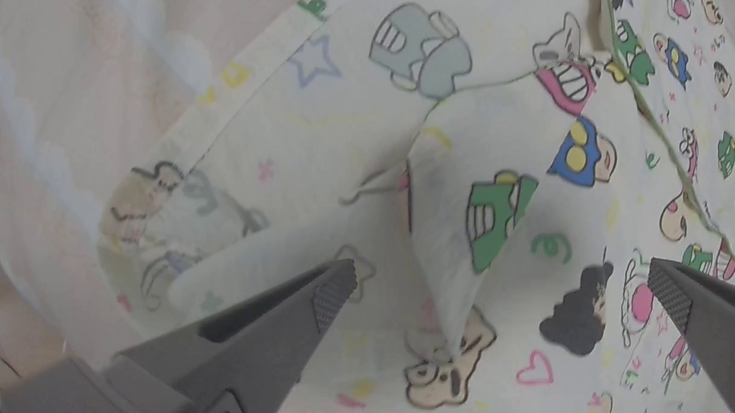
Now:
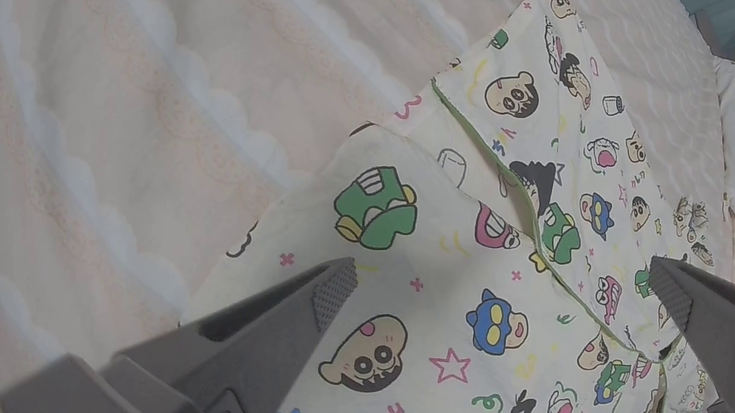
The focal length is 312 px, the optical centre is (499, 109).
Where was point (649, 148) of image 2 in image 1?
[725, 17]
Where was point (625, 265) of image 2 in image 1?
[707, 128]
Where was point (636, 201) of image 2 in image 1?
[717, 66]
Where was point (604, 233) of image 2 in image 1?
[683, 83]
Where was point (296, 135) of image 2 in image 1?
out of view
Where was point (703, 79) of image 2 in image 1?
out of view
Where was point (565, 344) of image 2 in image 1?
[649, 195]
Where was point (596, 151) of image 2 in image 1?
out of view
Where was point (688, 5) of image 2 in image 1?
out of view
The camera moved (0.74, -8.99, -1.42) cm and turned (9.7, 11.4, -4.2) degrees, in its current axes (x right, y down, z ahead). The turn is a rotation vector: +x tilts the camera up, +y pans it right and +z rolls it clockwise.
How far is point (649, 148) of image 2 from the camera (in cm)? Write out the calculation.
In image 1: (725, 17)
Lens distortion: too large to triangulate
Depth: about 42.2 cm
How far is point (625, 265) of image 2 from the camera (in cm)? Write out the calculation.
In image 1: (707, 128)
Lens distortion: too large to triangulate
Depth: about 30.2 cm
